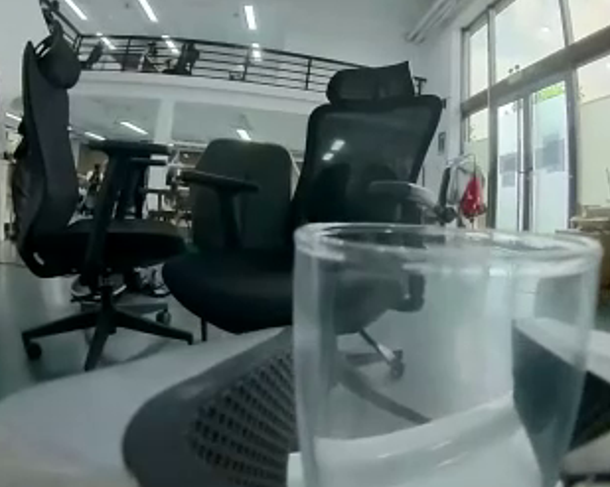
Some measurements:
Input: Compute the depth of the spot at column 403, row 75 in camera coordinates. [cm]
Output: 82.9 cm.
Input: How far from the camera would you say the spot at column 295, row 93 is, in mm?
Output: 5243 mm.
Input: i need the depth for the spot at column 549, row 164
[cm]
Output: 271.6 cm.
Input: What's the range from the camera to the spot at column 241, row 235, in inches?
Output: 39.0 in.
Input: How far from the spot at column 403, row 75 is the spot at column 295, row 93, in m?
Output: 4.969 m.
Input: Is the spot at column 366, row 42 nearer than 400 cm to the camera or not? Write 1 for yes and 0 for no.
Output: 0
